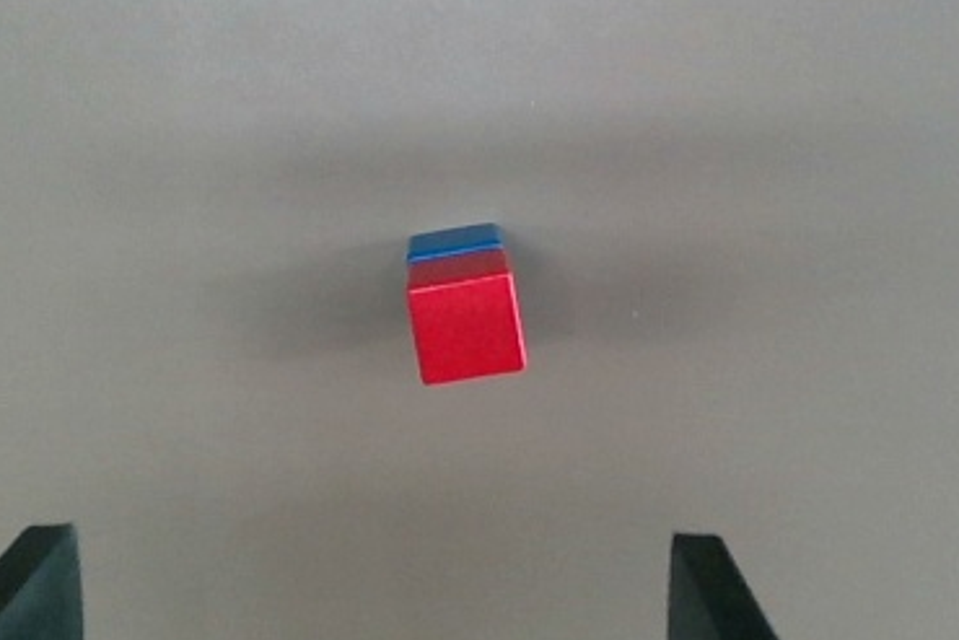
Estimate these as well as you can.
**Question:** Along the line the hand is pointing, how far ahead of the fingertips does the red block at (462, 299) lie?
**Answer:** ~30.1 cm

**Question:** Left of the end effector or right of it, where's the red block at (462, 299)?
**Answer:** Right

**Question:** Along the direction of approach, how far does the blue block at (480, 237) lie ahead of the tips?
**Answer:** ~36.9 cm

**Question:** How much lateral travel brings the tool tip in line with the blue block at (480, 237)?
**Answer:** Right 3.0 cm

